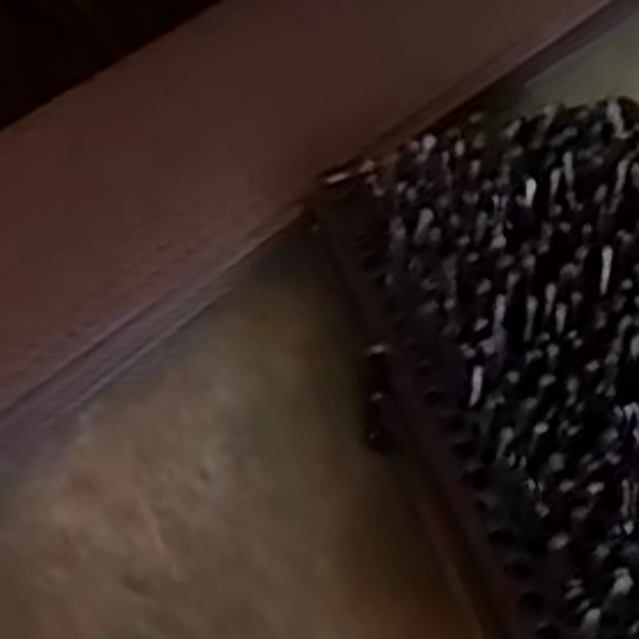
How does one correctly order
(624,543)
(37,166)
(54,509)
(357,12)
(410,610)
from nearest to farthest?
(624,543) → (410,610) → (54,509) → (37,166) → (357,12)

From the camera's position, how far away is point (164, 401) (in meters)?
0.555

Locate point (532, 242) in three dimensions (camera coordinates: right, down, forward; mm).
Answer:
(79, -29, 491)

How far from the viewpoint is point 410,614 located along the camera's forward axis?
0.476 meters

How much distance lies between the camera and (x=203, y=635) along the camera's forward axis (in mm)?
480

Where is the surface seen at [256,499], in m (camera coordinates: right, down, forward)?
(-0.024, 0.069, 0.522)

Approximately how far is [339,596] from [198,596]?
0.169ft

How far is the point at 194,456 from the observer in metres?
0.536

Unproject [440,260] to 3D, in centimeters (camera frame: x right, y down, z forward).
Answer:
(4.5, -2.2, 49.1)

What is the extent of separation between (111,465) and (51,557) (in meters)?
0.046

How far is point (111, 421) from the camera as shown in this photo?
552mm

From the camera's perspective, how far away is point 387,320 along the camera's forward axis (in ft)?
1.614

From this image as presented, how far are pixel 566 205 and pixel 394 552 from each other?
14.5 cm

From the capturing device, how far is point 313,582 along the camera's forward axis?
1.605ft

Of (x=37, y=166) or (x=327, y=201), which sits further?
(x=37, y=166)

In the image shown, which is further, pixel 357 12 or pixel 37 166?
pixel 357 12

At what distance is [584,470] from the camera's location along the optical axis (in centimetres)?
42.0

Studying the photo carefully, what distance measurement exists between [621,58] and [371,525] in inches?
12.17

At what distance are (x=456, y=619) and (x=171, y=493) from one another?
12.4 cm

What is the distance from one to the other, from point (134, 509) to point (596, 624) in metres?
0.202

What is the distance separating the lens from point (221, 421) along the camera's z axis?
1.807 ft

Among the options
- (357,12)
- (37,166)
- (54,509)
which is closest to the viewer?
(54,509)
